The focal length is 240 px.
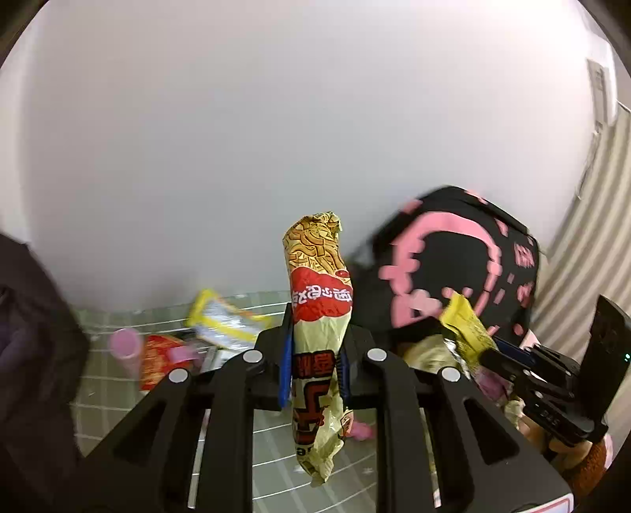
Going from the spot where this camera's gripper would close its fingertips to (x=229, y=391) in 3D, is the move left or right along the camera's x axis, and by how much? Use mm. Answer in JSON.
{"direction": "left", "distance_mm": 25}

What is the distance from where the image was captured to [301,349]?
3.71 inches

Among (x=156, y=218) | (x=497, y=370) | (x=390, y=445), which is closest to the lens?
(x=390, y=445)

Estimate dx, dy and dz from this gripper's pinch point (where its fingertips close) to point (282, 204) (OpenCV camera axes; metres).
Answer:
(-0.040, -0.099, 0.178)

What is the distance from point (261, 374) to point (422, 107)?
1.198 ft

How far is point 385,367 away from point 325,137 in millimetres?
265

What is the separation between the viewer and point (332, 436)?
0.290ft

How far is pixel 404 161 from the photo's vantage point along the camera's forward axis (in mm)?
328

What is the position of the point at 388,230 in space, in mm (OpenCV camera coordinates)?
(123, -38, 383)

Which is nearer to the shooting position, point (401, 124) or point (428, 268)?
point (401, 124)

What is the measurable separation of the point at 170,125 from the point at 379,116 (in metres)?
0.251

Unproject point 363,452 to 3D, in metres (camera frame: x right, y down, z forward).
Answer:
(0.077, 0.306, 0.276)

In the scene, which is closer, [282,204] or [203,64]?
[203,64]

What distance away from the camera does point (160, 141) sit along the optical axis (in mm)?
201

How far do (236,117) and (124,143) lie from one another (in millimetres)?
130

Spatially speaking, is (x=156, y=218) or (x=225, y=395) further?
(x=156, y=218)

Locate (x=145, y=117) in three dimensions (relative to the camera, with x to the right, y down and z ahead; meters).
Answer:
(-0.174, -0.142, 0.176)

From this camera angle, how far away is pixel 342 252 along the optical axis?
1.321ft

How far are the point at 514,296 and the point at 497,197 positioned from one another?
34.6 centimetres

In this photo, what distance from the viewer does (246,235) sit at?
1.044 ft

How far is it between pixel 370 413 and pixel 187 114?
488mm

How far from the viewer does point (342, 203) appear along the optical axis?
34.0cm

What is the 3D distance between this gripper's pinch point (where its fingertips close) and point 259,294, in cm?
27.8

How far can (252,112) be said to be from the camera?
0.222 meters

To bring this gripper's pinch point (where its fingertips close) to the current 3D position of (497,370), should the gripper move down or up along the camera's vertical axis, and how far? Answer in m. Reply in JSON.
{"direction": "down", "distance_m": 0.063}

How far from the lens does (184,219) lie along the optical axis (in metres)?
0.269

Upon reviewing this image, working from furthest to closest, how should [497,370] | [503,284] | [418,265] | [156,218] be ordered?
[503,284]
[418,265]
[156,218]
[497,370]
